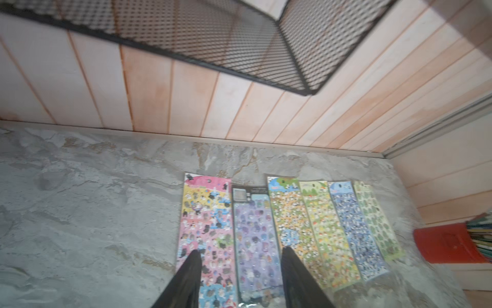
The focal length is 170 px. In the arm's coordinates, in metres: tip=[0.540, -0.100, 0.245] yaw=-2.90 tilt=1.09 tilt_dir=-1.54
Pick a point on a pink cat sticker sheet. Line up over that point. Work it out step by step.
Pink cat sticker sheet: pixel (205, 228)
Spot straight below the gripper: (188, 269)
Offset right in the picture ≈ 0.018 m
Offset up in the picture ≈ 0.058 m
Picture right, in the arm's axes = (cos(yaw), sin(yaw)) = (cos(-2.90), sin(-2.90)) = (-0.971, -0.239)
Picture up, in the arm's axes = (-sin(yaw), cos(yaw)) = (0.239, -0.971)
Move = offset right × picture right + offset up × picture up = 0.018 × (-0.971, -0.239) + 0.058 × (0.239, -0.971) = (-0.004, -0.061) m
Goal = tip + move = (0.540, -0.100) + (-0.004, -0.061) = (0.536, -0.161) m
Length of the move = √((-0.004)² + (-0.061)²) = 0.061 m
Lined up to begin with (within 0.02 m)? 0.061 ≥ 0.02, so no
